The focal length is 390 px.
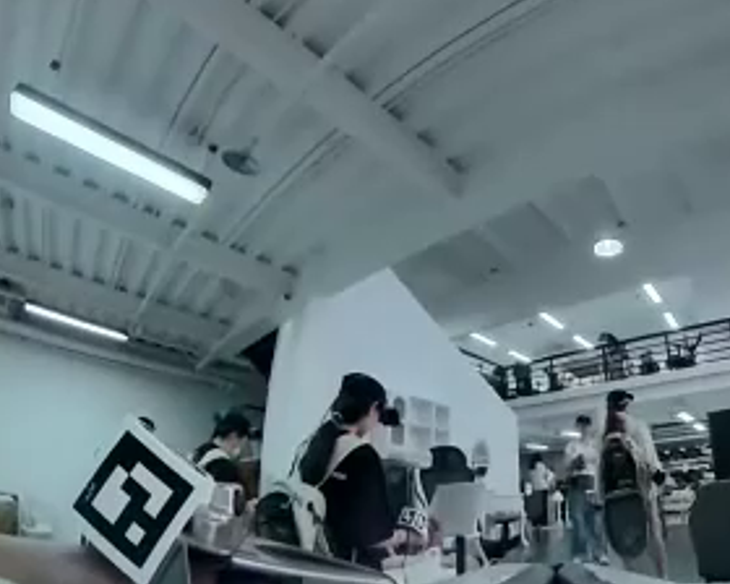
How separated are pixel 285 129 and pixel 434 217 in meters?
0.936

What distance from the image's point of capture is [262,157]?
8.064 ft

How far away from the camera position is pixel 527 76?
1.611m

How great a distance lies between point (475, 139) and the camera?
2020 mm

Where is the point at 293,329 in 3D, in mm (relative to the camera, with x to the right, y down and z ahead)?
(-575, 291, 3404)

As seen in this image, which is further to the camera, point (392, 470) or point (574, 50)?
point (392, 470)

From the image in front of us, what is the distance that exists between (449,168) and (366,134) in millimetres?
537

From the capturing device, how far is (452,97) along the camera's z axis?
1.836 metres

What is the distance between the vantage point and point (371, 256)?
9.251 feet

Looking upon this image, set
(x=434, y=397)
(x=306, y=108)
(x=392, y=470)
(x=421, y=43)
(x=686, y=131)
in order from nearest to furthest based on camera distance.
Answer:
1. (x=686, y=131)
2. (x=421, y=43)
3. (x=306, y=108)
4. (x=392, y=470)
5. (x=434, y=397)

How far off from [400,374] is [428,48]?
3.388 metres

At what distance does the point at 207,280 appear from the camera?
3983 mm

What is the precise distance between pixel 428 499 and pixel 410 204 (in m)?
1.968

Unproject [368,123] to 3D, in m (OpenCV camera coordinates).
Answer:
(-0.018, -0.777, 1.923)

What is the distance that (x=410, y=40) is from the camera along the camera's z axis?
1.636 meters

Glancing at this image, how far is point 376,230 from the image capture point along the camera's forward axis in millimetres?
2770

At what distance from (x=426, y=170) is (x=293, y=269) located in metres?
1.823

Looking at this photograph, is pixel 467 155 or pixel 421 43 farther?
pixel 467 155

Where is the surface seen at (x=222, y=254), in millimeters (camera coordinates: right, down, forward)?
(-1128, -307, 3435)

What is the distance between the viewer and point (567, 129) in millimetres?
1735

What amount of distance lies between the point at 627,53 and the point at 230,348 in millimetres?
4598

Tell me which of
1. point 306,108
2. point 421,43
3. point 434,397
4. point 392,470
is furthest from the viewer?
point 434,397
